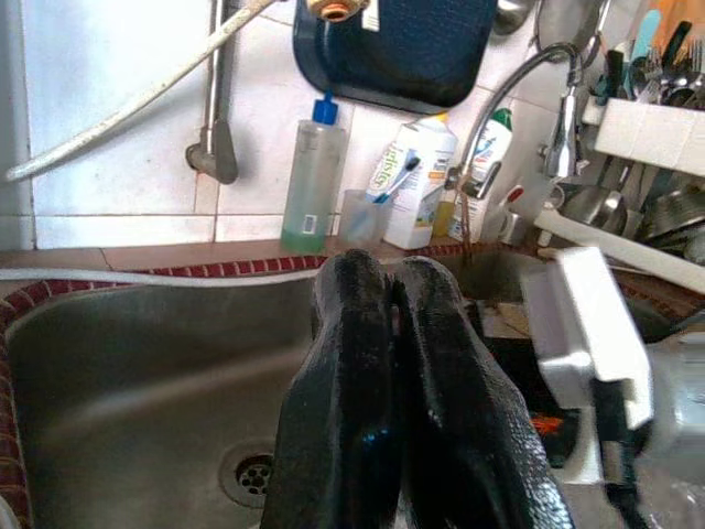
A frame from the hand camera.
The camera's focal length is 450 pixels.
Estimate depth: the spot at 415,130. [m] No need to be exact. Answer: roughly 0.65 meters
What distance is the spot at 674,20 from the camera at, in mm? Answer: roughly 875 millimeters
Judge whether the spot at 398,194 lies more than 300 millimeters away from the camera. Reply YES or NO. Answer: YES
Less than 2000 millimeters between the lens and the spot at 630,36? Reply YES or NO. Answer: YES
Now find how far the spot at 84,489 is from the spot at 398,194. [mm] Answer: roughly 520 millimeters
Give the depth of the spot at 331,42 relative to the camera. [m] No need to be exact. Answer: roughly 0.51 meters
